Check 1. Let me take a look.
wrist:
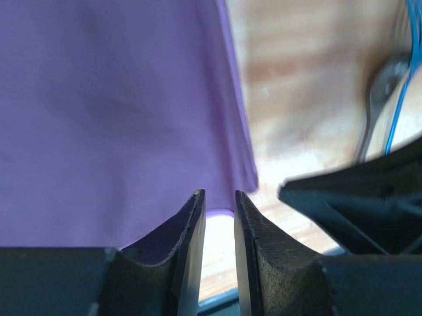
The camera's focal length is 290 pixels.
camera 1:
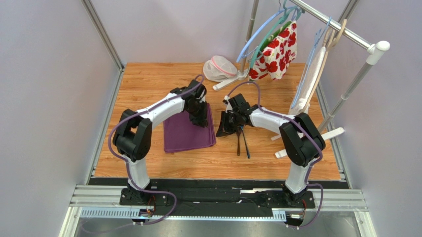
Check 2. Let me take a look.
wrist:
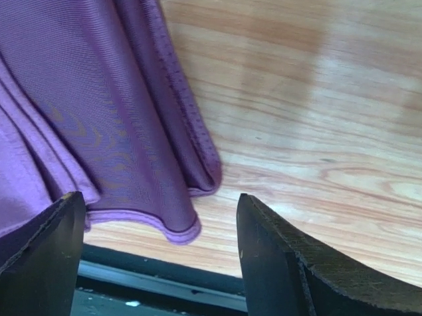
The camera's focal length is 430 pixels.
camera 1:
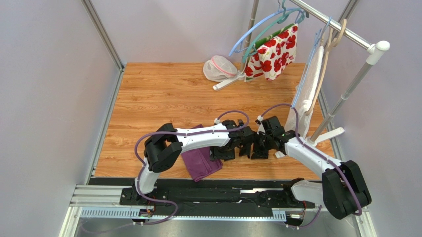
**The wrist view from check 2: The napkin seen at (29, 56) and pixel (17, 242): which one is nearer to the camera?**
pixel (17, 242)

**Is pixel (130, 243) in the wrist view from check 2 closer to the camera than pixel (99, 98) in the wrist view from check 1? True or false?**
false

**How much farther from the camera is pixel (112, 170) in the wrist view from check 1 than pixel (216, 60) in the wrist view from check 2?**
1.6 inches

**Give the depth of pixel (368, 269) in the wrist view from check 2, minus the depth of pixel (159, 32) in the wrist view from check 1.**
-2.5 inches

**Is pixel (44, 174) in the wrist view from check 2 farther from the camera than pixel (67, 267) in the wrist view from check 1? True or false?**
true

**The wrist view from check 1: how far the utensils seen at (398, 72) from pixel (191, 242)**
8.5 inches

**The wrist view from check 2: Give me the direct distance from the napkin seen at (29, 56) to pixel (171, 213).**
3.4 inches

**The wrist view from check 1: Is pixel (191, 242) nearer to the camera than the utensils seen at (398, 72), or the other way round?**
pixel (191, 242)

